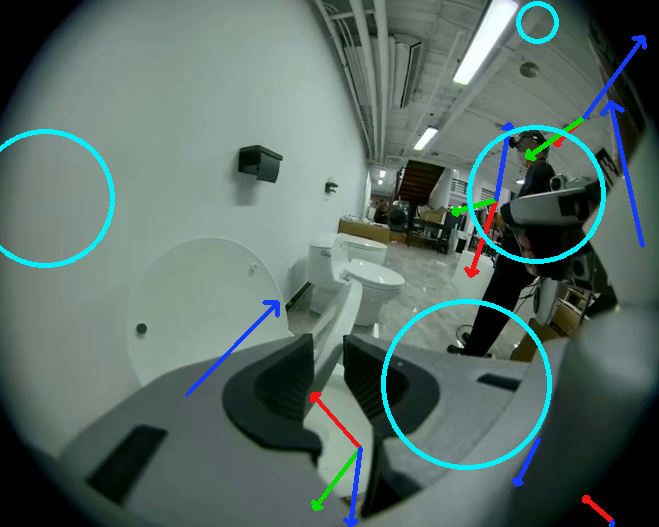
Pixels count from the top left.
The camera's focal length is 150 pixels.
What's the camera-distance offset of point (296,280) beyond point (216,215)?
That's about 0.79 meters.
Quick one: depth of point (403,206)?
About 4.14 meters from the camera.
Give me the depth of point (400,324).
Maybe 1.30 meters.
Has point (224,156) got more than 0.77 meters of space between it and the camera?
No.
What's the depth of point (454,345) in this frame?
That's 1.08 meters.
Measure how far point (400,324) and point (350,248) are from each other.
Close to 0.91 meters.
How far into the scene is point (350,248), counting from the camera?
Its depth is about 1.67 meters.
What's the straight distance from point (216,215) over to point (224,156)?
Roughly 0.22 meters in a straight line.
